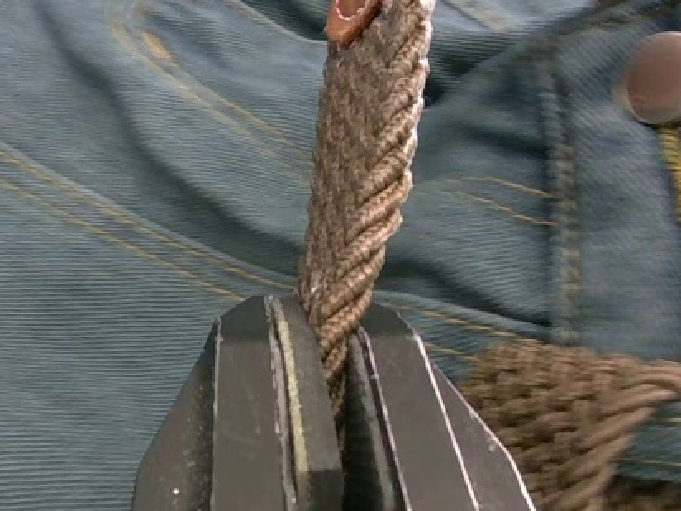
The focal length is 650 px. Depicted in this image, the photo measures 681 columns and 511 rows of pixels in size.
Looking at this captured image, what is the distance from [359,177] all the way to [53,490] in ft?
0.272

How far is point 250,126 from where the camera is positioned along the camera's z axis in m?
0.159

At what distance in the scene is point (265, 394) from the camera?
0.065m

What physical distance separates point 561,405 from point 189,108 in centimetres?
11.0

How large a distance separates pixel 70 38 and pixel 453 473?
15.6 cm

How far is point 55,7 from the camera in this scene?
0.174m

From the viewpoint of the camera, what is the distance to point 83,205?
0.472 feet

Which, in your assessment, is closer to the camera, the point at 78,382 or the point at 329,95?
the point at 329,95

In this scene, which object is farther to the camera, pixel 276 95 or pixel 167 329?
pixel 276 95

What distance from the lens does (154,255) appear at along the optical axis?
0.458 ft

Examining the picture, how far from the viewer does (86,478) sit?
0.115 metres

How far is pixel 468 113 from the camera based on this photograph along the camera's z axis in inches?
6.01

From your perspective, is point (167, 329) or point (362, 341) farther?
point (167, 329)

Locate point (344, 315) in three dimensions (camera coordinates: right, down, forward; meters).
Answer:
(0.000, 0.007, 0.075)

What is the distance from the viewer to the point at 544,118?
0.144 metres

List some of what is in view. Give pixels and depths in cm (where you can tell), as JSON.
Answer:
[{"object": "round silver metal button", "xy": [668, 75]}, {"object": "dark-brown braided belt", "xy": [359, 159], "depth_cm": 8.0}]

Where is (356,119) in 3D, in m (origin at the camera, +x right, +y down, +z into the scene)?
(0.002, -0.017, 0.084)
